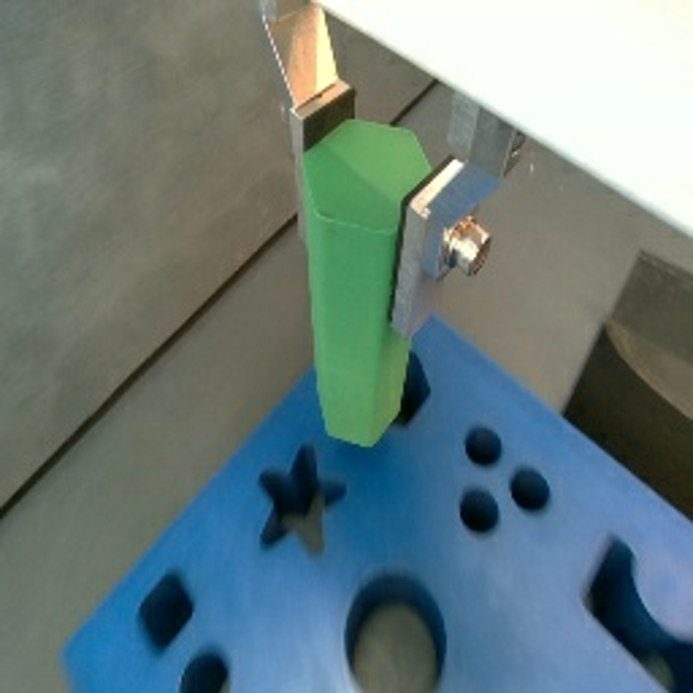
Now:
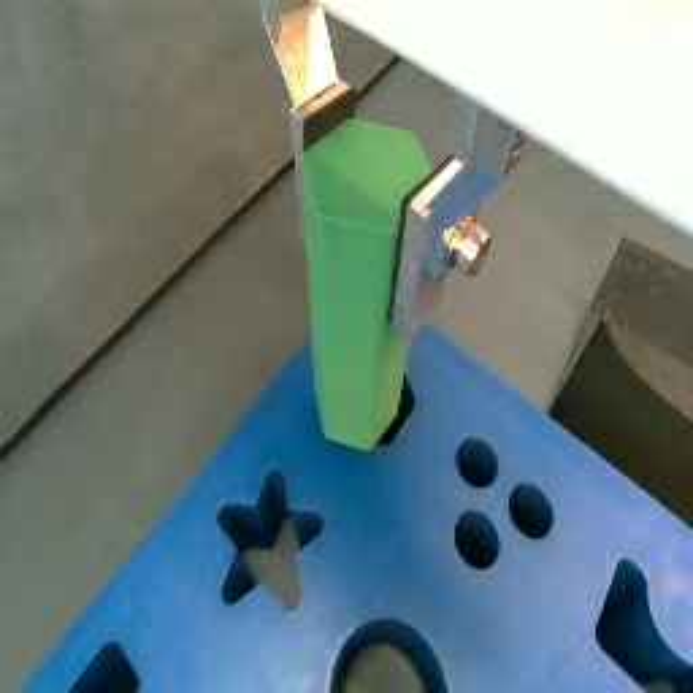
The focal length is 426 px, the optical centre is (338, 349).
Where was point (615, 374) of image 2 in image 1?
[617, 374]
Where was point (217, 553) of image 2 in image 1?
[258, 506]
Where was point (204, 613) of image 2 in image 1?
[245, 553]
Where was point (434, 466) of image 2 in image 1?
[444, 447]
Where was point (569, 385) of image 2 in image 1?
[578, 385]
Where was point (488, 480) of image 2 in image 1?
[491, 460]
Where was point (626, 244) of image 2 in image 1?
[644, 257]
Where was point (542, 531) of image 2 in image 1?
[539, 506]
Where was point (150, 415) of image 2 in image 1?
[204, 400]
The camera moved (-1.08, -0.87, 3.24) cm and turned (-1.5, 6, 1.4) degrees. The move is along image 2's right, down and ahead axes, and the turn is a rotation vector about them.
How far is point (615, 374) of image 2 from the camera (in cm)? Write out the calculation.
Same point in image 1: (617, 374)
Lens distortion: small
Without the rotation = (617, 374) rotated by (1.5, -6, -1.4) degrees = (557, 356)
Parallax in x = 557 - 615 = -58 px
Pixels from centre = 557 - 338 = 219 px
Depth = (focal length · move right - pixels from centre · move ahead) / parallax = (426 · (-1.08) - 219 · 3.24) / (-58) = (-460.08 - 709.56) / (-58) = -1169.64 / (-58) = 20.2 cm
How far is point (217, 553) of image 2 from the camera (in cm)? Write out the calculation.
Same point in image 1: (258, 506)
Lens distortion: small, but non-square pixels can throw off triangulation
Estimated depth ≈ 17.3 cm
